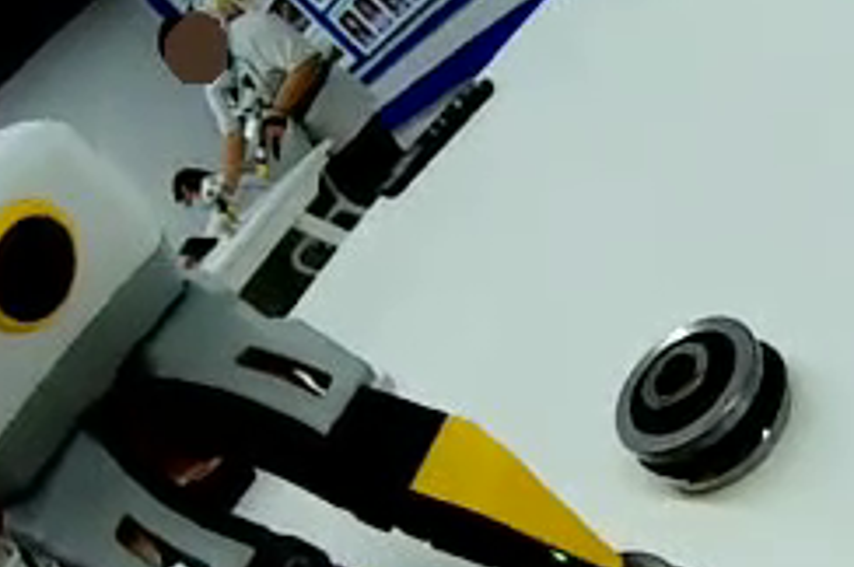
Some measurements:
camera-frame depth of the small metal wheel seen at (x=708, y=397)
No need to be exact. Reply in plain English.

The camera depth at the small metal wheel seen at (x=708, y=397) is 166 millimetres.

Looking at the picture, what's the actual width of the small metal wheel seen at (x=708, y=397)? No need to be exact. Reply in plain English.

Edge to edge, the small metal wheel seen at (x=708, y=397) spans 41 millimetres.

